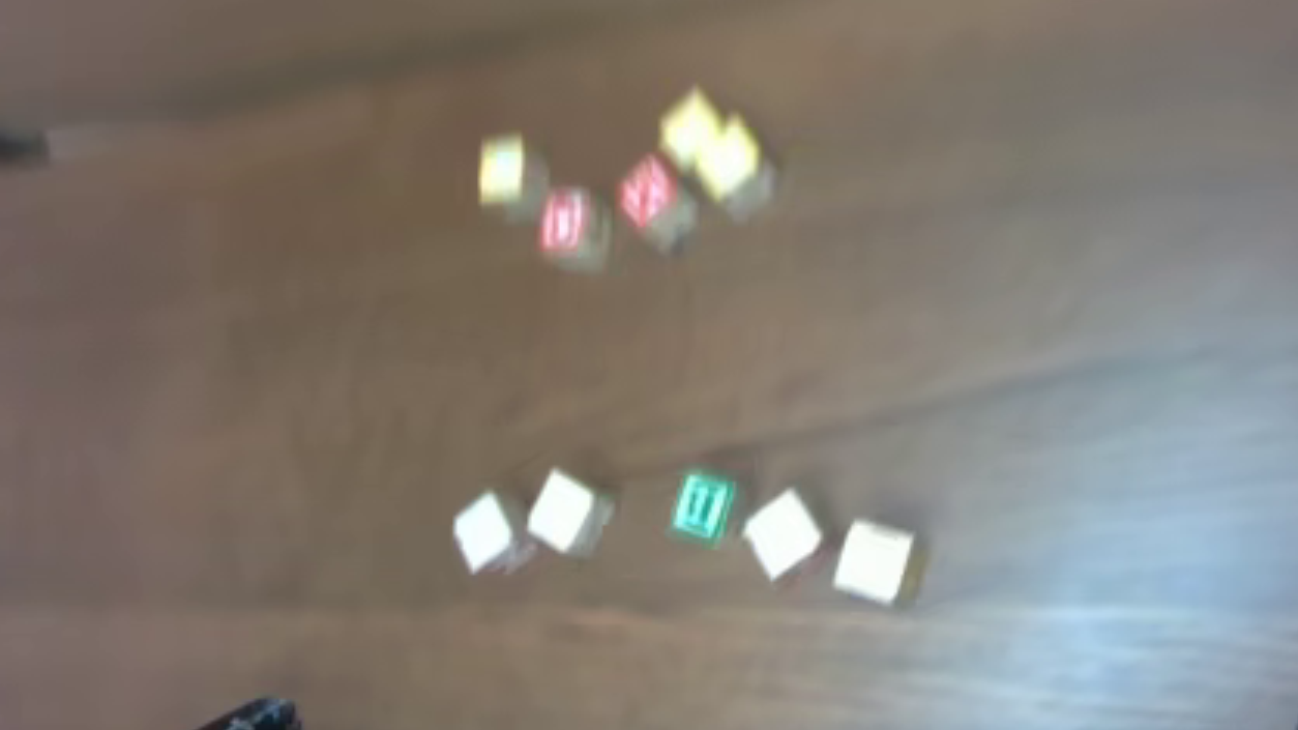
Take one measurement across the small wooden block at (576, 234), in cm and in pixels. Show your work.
Physical size ~ 4.5 cm
Endpoints: (576, 191), (576, 268)
Size in the image = 268 - 191 = 77 px
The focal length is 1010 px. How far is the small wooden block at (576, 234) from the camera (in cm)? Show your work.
Distance from the camera = focal length * physical size / size in the image = 1010 * 4.5 / 77 = 59.0 cm
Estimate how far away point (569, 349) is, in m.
0.598
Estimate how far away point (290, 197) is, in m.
0.720
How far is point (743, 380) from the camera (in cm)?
55.1
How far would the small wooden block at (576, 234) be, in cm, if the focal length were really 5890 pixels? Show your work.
Distance from the camera = focal length * physical size / size in the image = 5890 * 4.5 / 77 = 344.2 cm
